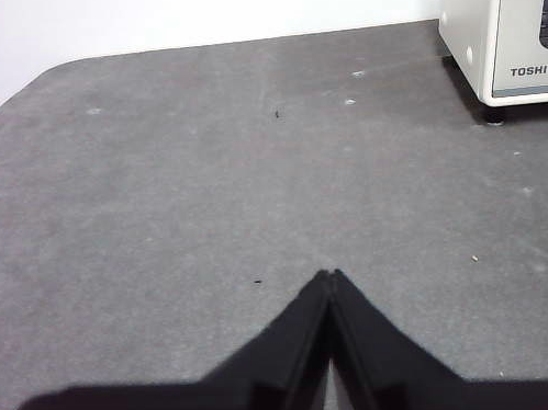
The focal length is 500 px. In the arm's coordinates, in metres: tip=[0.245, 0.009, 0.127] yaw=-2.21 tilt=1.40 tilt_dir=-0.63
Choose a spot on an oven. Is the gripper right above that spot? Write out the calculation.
Oven: at (540, 20)
Going straight down, the gripper lands: below the picture
Error right in the picture ~ 0.161 m
Error up in the picture ~ 0.300 m
Picture right, in the arm's axes = (cos(yaw), sin(yaw)) = (cos(-2.21), sin(-2.21)) = (-0.597, -0.803)
Picture up, in the arm's axes = (-sin(yaw), cos(yaw)) = (0.803, -0.597)
Move = error right * picture right + error up * picture up = 0.161 * (-0.597, -0.803) + 0.300 * (0.803, -0.597) = (0.145, -0.308) m
New position = tip + move = (0.245, 0.009) + (0.145, -0.308) = (0.390, -0.299) m
Length of the move = sqrt(0.145**2 + (-0.308)**2) = 0.340 m
Lined up (within 0.02 m)? 0.340 >= 0.02, so no
